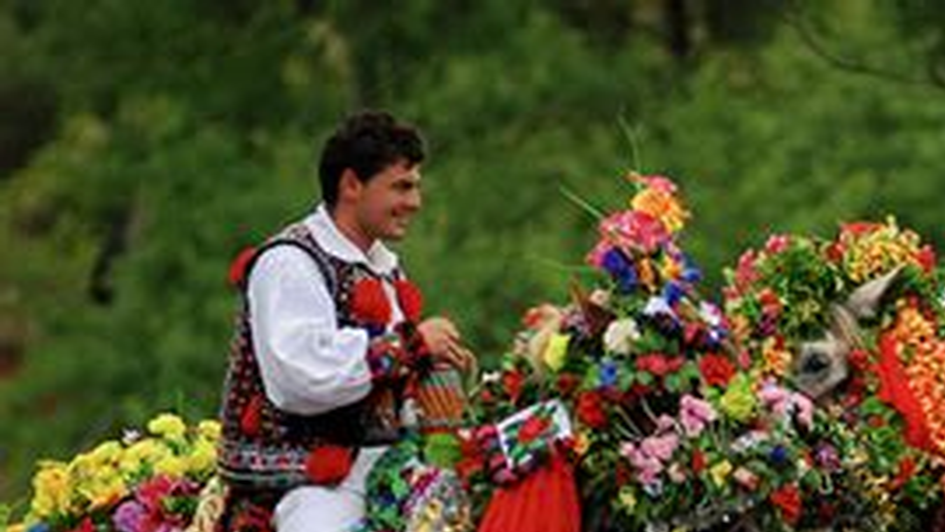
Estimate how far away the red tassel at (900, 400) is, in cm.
1889.1
